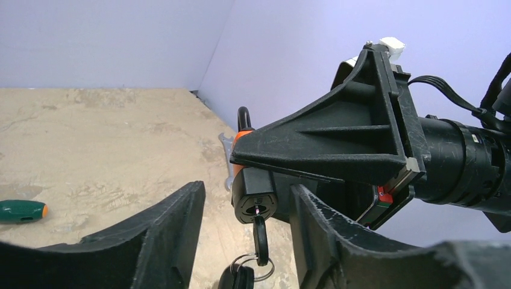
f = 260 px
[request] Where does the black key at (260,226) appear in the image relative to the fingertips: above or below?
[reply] below
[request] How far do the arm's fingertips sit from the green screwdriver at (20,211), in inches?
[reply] 13.0 inches
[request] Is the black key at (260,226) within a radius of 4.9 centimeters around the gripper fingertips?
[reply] yes
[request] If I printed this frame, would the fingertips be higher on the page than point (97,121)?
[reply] no
